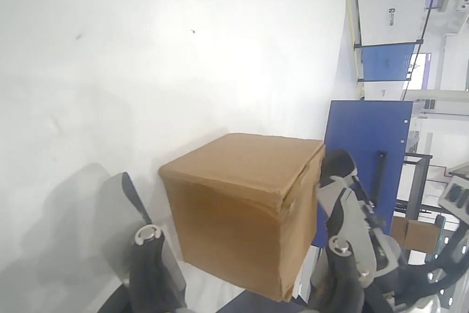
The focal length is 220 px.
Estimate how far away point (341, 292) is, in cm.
7.3
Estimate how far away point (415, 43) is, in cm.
337.0
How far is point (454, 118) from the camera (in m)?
4.16
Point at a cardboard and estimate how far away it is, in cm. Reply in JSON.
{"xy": [414, 235], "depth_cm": 64.0}
